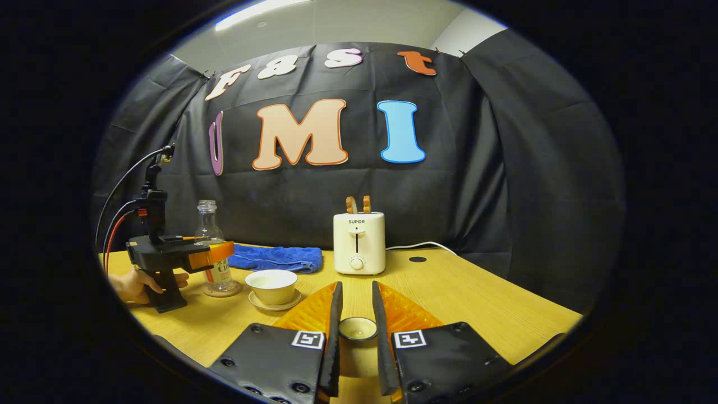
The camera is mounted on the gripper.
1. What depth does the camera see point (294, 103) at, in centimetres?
61.9 centimetres
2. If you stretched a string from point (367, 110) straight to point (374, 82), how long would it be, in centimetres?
19.7 centimetres
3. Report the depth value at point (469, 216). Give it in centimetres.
59.3 centimetres
